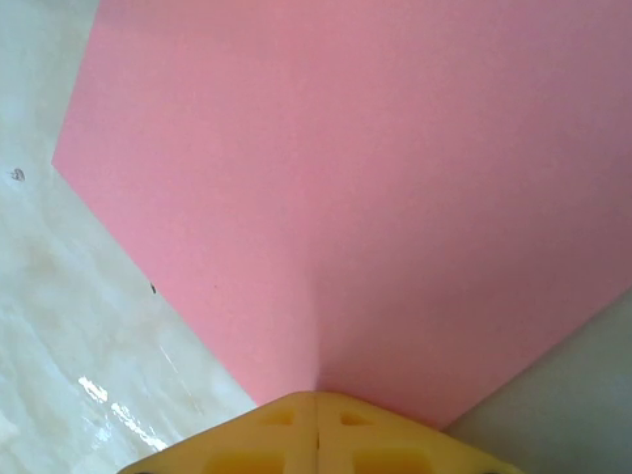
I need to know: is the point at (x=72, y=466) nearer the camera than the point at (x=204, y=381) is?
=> no
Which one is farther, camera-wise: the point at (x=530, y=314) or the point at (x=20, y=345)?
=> the point at (x=20, y=345)
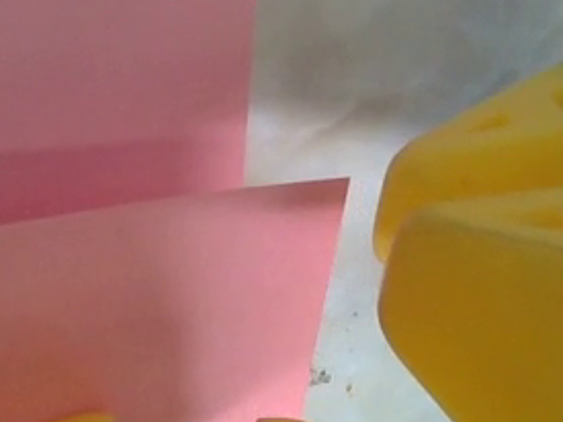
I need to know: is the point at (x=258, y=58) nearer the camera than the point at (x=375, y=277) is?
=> yes
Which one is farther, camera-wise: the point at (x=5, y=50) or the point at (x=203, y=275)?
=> the point at (x=203, y=275)
